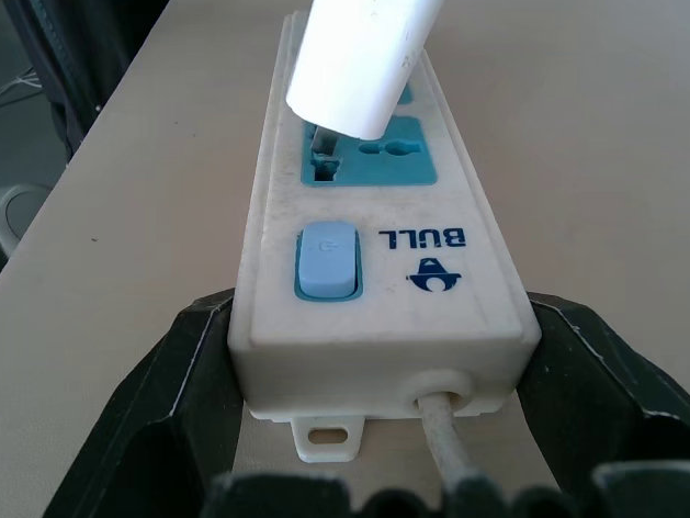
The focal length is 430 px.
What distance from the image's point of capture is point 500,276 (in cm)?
8.4

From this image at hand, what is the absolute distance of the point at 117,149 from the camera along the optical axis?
181 millimetres

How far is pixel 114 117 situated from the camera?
199mm

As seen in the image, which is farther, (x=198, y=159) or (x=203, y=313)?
(x=198, y=159)

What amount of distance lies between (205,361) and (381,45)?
0.216 feet

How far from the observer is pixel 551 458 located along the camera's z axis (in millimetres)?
77

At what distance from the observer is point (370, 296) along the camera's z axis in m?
0.08

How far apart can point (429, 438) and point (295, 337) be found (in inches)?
1.24

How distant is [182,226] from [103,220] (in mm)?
29

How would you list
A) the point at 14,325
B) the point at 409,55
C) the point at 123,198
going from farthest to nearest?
the point at 123,198 > the point at 14,325 > the point at 409,55

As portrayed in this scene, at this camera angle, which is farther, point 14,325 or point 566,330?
point 14,325

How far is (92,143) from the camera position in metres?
0.18

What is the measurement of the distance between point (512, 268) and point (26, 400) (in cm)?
11.8

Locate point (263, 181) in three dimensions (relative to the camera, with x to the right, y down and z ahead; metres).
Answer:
(-0.020, -0.019, 0.104)

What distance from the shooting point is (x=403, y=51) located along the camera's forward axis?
8.4cm

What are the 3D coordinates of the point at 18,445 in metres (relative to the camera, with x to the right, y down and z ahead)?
(-0.075, 0.043, 0.098)

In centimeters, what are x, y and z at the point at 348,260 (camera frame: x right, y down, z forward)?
(0.1, 0.0, 8.3)

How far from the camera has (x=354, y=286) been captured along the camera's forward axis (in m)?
0.08

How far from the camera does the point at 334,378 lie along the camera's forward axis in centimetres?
8.0

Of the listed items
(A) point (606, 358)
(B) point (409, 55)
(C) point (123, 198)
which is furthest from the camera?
(C) point (123, 198)

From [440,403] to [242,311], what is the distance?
0.04 m

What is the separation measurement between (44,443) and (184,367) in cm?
6.2

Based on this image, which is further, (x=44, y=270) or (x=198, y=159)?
(x=198, y=159)
